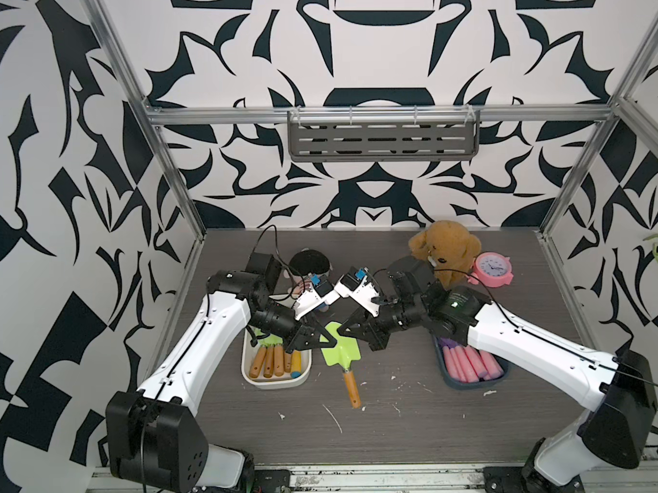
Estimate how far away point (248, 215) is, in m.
1.225
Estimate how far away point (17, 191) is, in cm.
60.1
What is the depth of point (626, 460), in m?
0.447
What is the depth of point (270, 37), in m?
0.820
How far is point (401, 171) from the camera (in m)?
1.109
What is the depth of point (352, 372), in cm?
74.7
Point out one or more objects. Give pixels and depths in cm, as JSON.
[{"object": "teal storage box", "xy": [484, 383], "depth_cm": 87.3}]
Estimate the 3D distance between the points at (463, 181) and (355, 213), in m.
0.359
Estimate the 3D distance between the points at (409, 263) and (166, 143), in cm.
82.3
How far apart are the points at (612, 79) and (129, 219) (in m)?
1.231
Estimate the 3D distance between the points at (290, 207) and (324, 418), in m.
0.663
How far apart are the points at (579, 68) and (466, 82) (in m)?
0.266
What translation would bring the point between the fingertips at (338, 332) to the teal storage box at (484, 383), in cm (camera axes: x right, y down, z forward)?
33.9, 15.1, 15.5
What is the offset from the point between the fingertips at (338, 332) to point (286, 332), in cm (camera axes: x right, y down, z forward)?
-9.2, -0.9, -5.3
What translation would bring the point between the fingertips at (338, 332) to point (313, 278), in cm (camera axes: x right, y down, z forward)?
-4.4, -10.8, -4.7
